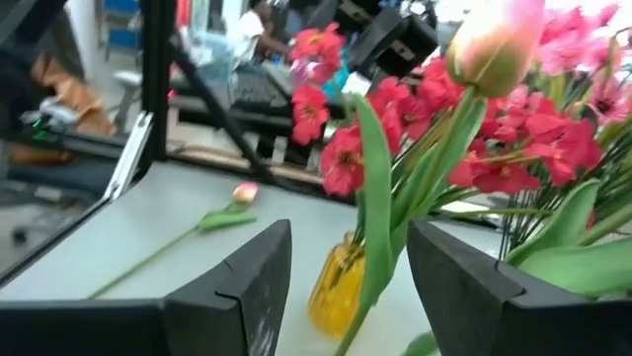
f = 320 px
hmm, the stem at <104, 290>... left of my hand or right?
Left
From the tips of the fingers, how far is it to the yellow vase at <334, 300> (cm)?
25.7 centimetres
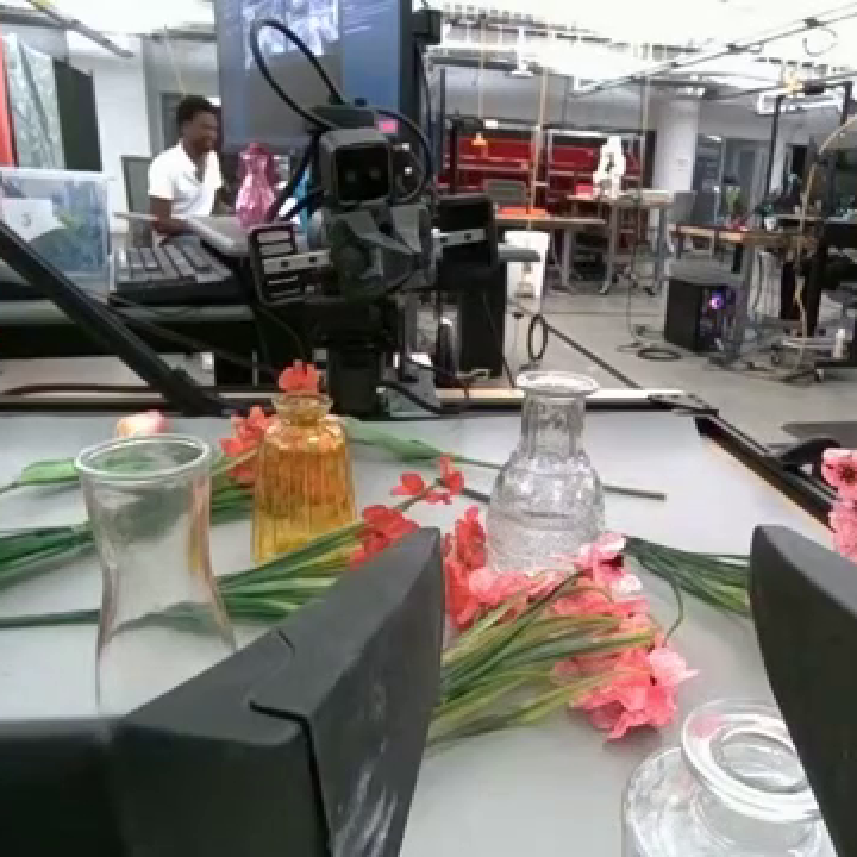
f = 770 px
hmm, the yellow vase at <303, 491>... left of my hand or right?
Left
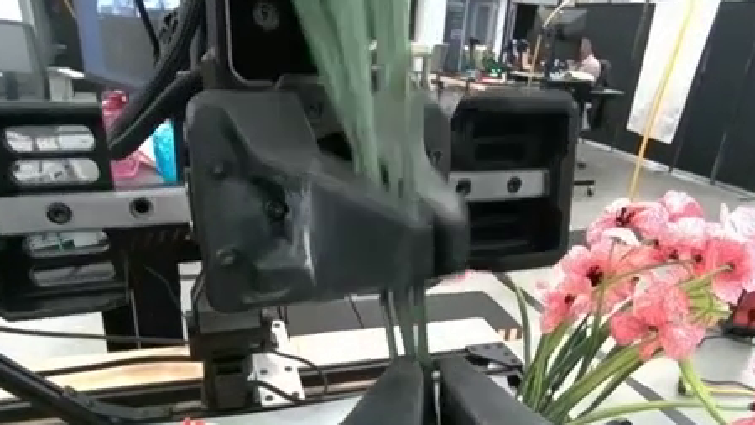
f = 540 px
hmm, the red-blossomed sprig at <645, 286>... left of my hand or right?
Right
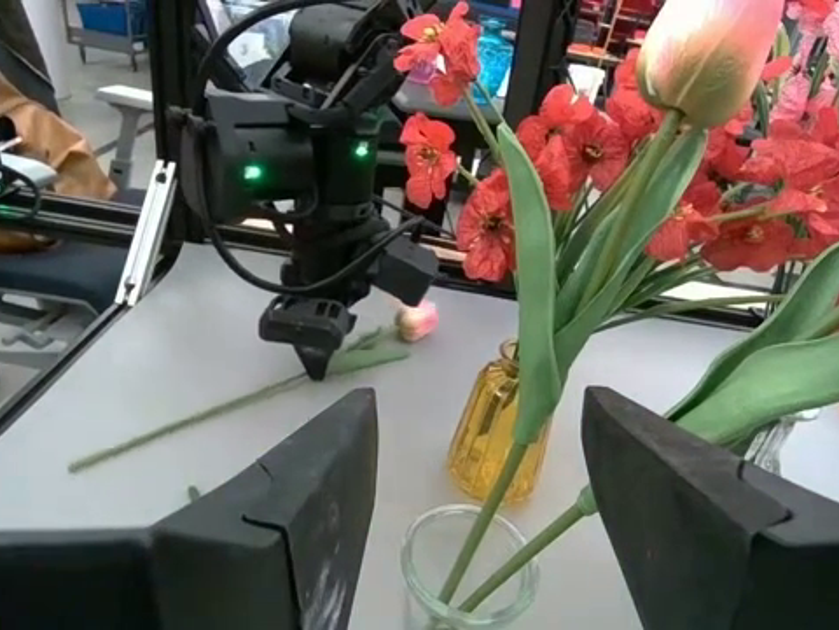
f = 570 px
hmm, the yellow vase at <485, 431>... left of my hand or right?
Right
